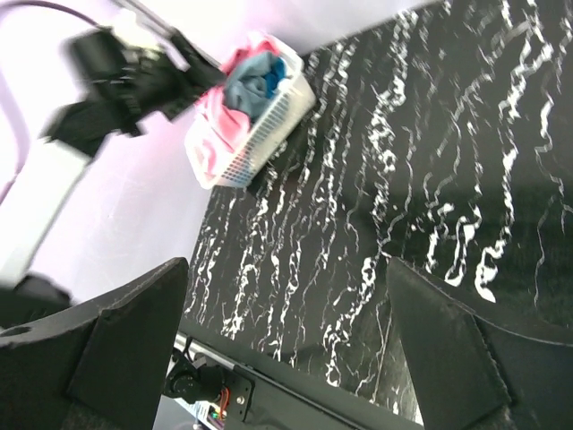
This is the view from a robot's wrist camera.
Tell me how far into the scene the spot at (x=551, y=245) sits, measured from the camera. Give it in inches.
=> The depth of the spot at (x=551, y=245) is 15.8 in.
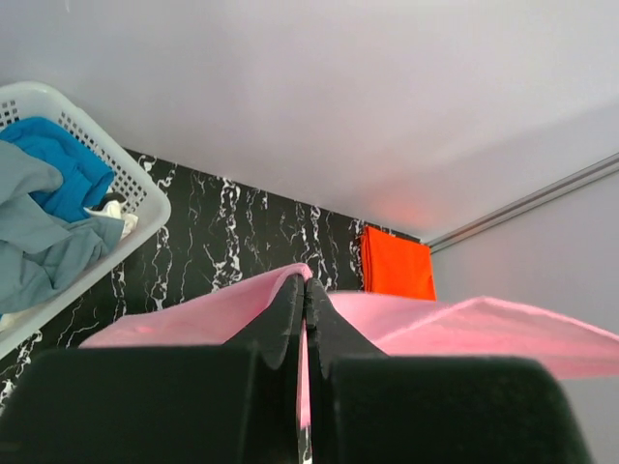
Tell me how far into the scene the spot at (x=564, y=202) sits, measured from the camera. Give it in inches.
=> The depth of the spot at (x=564, y=202) is 33.7 in.
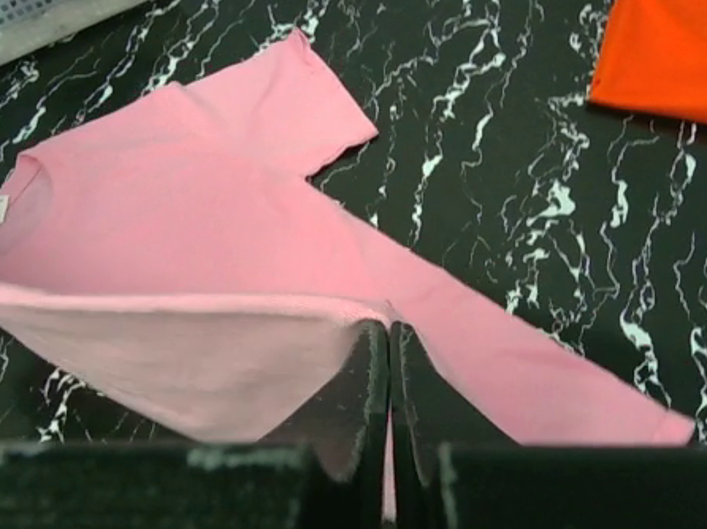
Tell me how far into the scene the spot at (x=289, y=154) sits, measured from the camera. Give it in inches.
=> The depth of the spot at (x=289, y=154) is 24.1 in.
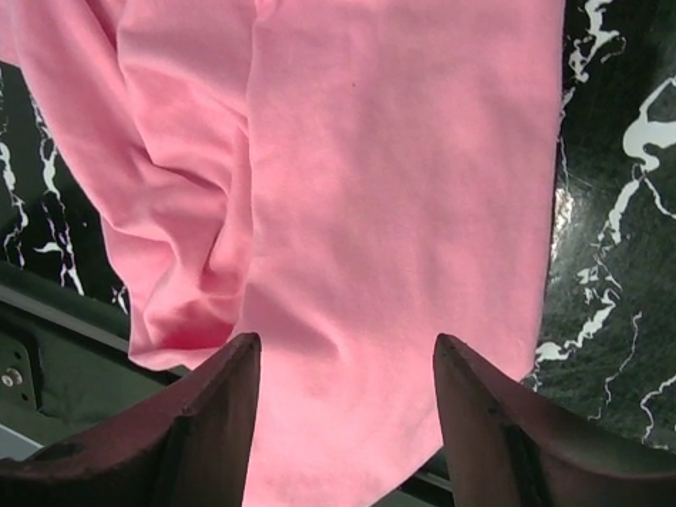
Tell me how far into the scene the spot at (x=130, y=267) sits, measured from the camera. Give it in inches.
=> The depth of the spot at (x=130, y=267) is 11.7 in.
